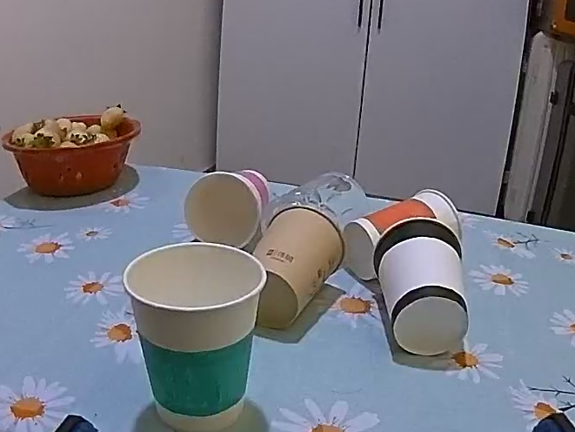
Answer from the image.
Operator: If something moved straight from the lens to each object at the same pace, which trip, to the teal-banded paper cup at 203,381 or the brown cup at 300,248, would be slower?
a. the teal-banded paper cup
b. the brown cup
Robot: b.
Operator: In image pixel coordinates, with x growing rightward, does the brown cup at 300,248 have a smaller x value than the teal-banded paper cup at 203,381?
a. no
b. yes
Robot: a.
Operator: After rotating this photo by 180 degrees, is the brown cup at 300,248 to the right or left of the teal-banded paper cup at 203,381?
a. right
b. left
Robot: b.
